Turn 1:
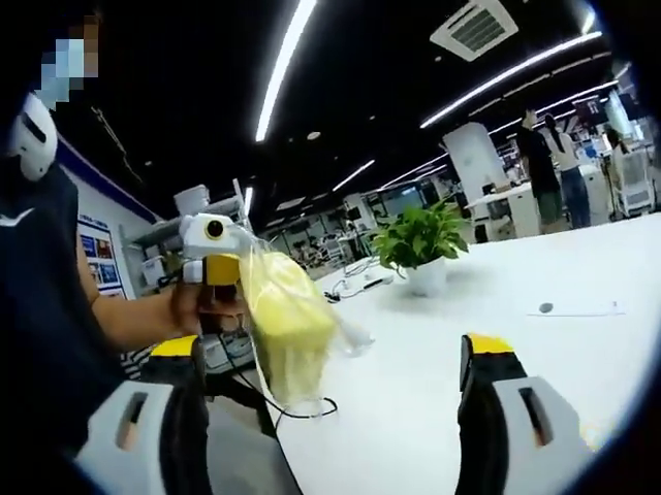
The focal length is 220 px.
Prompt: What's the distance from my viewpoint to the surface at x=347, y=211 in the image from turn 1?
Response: Close to 5.51 m.

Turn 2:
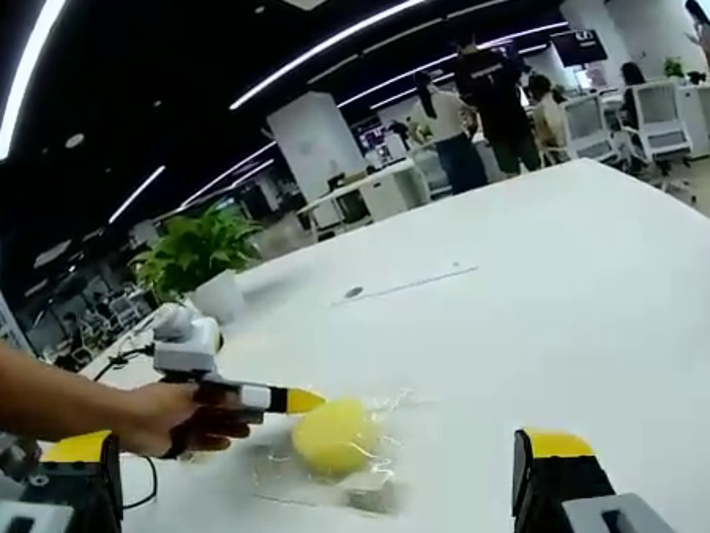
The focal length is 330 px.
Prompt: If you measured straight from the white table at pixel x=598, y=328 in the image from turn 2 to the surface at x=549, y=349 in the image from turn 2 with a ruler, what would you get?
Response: They're about 0.06 m apart.

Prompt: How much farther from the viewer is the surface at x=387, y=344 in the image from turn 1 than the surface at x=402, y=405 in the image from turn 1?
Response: Estimated 0.23 m.

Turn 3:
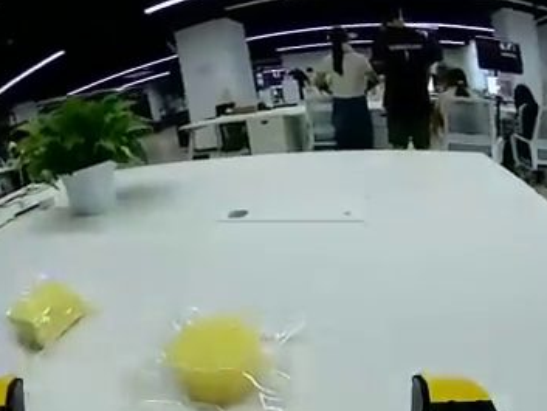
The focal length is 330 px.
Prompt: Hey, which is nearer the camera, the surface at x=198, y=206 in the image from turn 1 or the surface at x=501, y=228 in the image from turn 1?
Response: Going with the surface at x=198, y=206 in the image from turn 1.

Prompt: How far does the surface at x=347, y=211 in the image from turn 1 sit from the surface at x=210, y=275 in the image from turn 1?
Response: Close to 5.44 m.

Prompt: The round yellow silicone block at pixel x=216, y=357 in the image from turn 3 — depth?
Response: About 0.23 m.

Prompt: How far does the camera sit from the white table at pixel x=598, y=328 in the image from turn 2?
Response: Looks like 0.28 m.

